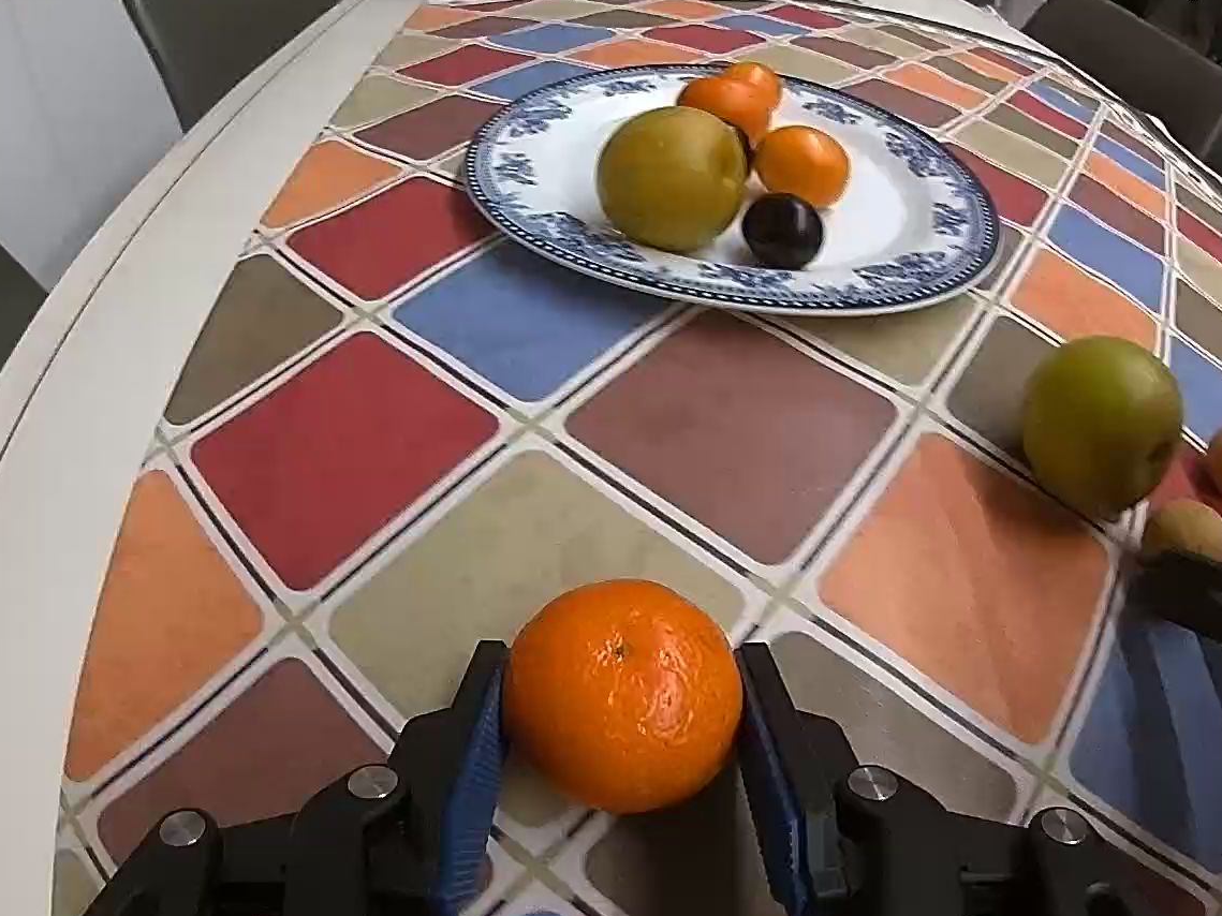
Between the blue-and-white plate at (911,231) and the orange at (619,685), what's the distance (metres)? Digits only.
0.213
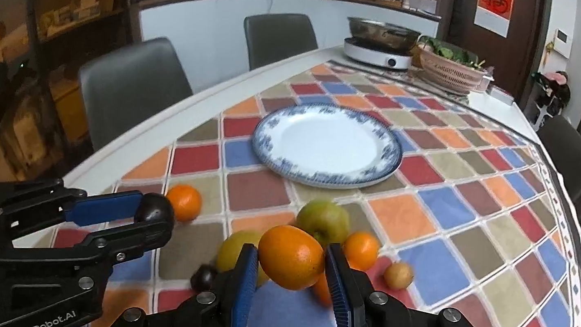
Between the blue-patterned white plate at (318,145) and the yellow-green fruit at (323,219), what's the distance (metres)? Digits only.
0.172
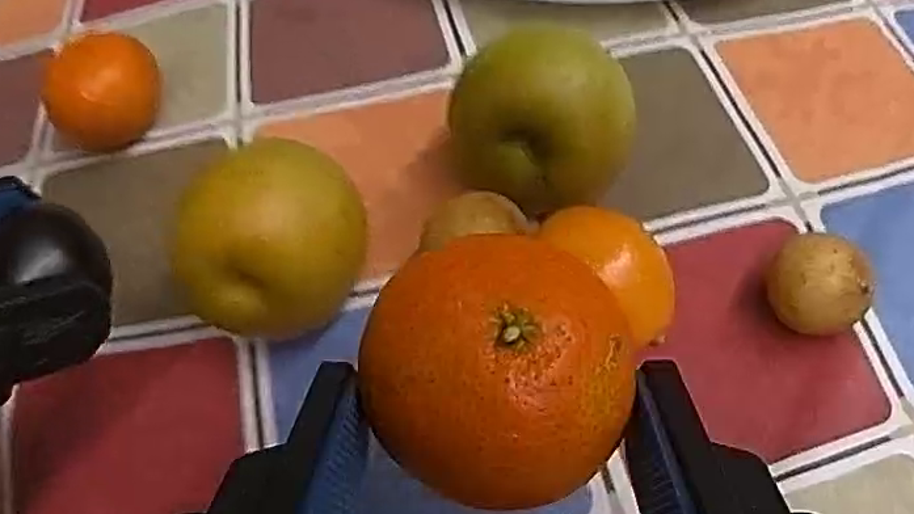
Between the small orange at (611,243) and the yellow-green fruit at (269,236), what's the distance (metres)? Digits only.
0.075
